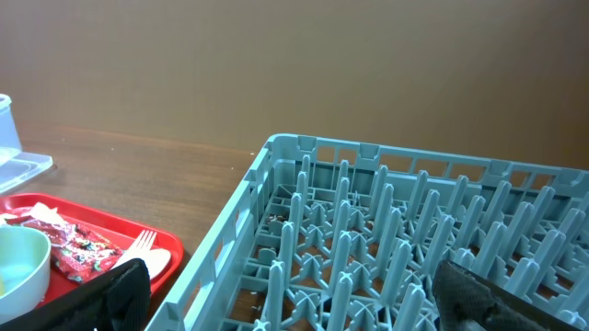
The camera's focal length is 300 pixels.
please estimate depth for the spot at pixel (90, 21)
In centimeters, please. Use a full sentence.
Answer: The spot at pixel (90, 21) has a depth from the camera of 59.7 centimeters.
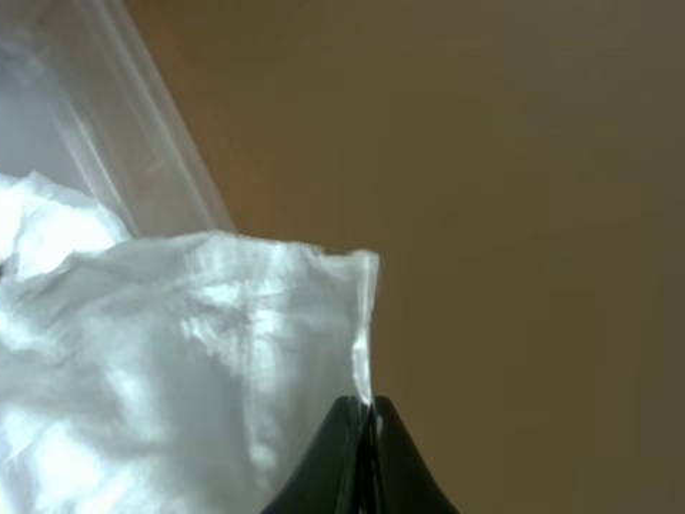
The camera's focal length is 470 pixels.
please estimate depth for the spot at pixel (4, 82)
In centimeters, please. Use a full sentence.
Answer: The spot at pixel (4, 82) has a depth from the camera of 37.8 centimeters.
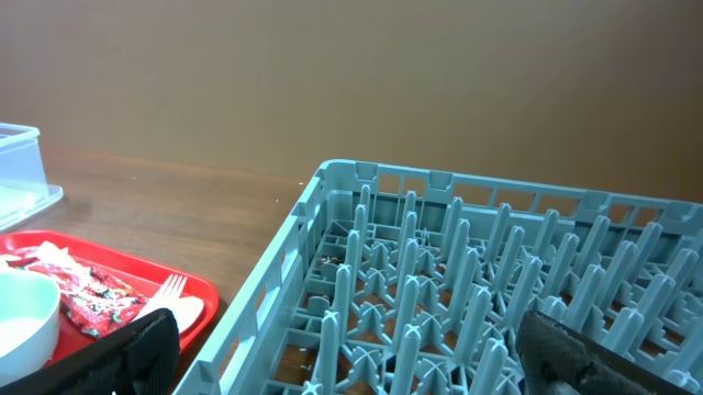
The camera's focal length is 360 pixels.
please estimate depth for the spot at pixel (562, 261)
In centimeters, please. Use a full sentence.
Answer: The spot at pixel (562, 261) has a depth from the camera of 37.3 centimeters.
